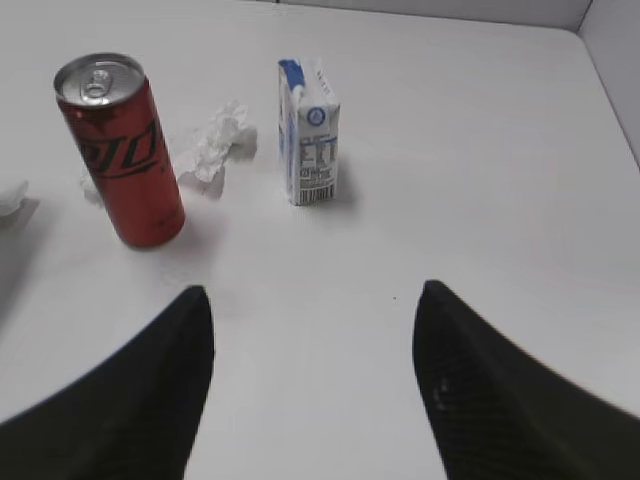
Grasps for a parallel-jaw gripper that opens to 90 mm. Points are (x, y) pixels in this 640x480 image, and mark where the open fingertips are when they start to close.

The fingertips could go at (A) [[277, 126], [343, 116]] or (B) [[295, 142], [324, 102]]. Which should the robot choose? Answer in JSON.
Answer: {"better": "A", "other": "finger_hits_object"}

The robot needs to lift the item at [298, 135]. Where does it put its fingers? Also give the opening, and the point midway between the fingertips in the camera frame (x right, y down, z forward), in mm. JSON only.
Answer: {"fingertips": [[271, 123], [342, 108]], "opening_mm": 60, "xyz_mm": [-12, -84, 389]}

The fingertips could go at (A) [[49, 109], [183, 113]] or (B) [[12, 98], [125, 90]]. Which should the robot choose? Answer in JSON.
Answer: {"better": "A", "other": "finger_hits_object"}

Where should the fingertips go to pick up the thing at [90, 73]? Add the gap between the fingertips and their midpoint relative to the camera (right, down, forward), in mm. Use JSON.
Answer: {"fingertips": [[52, 132], [170, 102]], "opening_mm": 75, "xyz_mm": [-137, -69, 324]}

